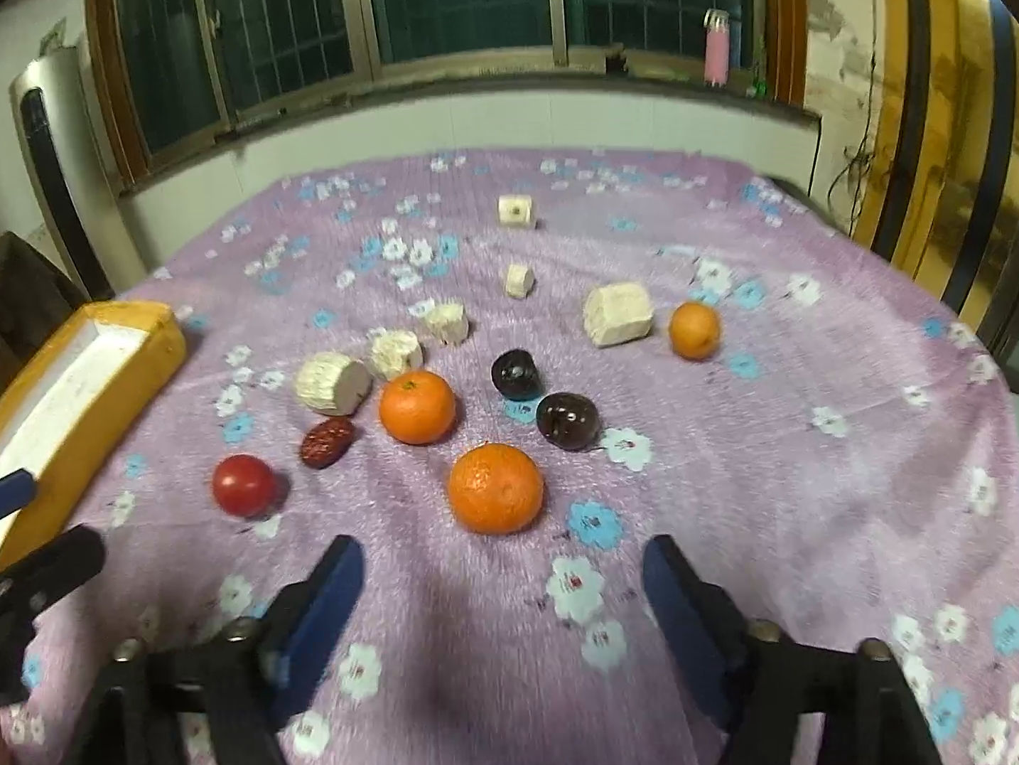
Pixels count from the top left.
* **estimated width of the small orange at pixel (496, 490):** 3.3 centimetres
* **viewer distance to the purple floral cloth:** 11.5 centimetres
